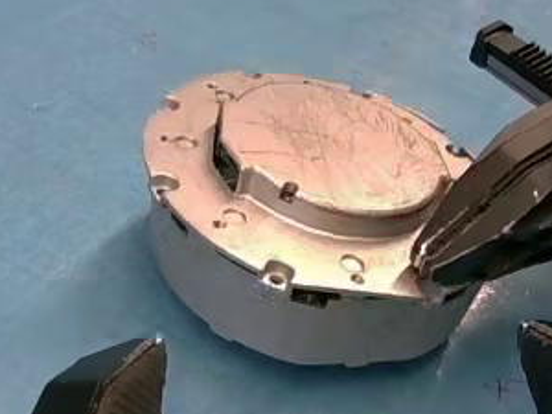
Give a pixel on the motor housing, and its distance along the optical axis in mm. (278, 302), 162mm
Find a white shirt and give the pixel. I can't spot any white shirt.
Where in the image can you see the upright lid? I can't tell, because I don't see any upright lid.
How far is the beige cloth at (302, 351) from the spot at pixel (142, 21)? This photo doesn't show any beige cloth.
